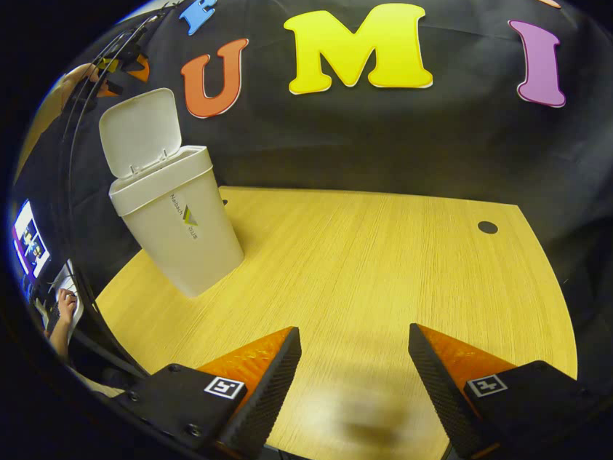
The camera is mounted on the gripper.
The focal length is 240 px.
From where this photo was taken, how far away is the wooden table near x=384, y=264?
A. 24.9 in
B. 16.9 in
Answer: B. 16.9 in
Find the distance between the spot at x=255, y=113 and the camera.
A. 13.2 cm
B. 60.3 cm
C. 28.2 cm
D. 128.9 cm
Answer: B. 60.3 cm
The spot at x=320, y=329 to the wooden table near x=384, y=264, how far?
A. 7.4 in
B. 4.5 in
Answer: A. 7.4 in
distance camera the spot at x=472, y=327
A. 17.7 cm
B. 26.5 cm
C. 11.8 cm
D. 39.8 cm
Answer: B. 26.5 cm
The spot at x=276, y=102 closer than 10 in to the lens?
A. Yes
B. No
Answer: B. No
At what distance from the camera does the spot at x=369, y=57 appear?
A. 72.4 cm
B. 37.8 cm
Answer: B. 37.8 cm
